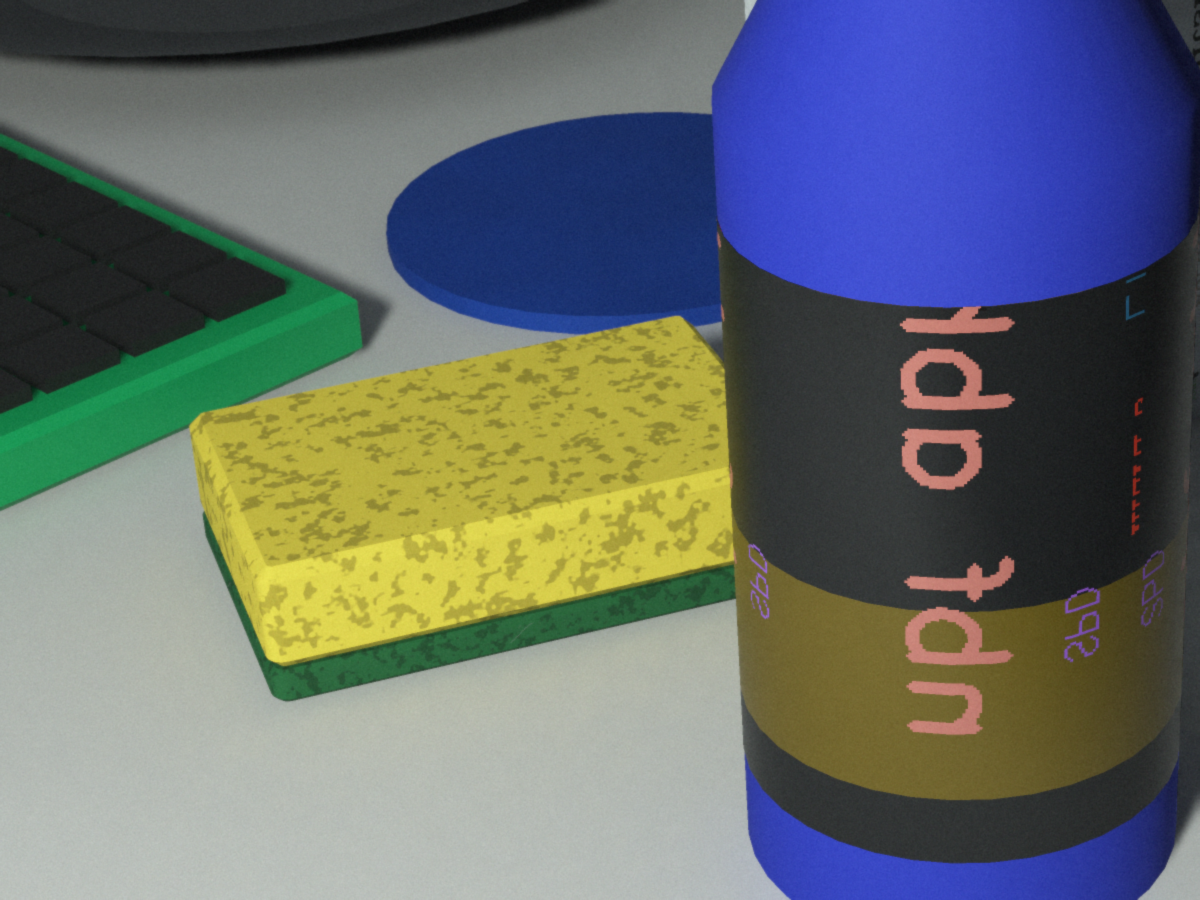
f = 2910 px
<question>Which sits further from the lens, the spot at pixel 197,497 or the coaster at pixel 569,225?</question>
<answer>I'd go with the coaster at pixel 569,225.</answer>
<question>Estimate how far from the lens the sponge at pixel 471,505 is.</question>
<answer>Around 460 mm.</answer>
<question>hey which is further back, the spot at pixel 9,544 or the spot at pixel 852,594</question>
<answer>I think the spot at pixel 9,544.</answer>
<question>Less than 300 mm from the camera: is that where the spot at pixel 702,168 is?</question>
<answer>No</answer>
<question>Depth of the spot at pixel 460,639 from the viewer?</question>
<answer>About 462 mm.</answer>
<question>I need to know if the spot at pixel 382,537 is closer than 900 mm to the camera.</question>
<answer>Yes</answer>
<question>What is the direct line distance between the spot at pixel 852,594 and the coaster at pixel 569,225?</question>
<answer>Roughly 240 mm.</answer>
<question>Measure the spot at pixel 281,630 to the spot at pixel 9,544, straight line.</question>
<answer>Close to 79 mm.</answer>
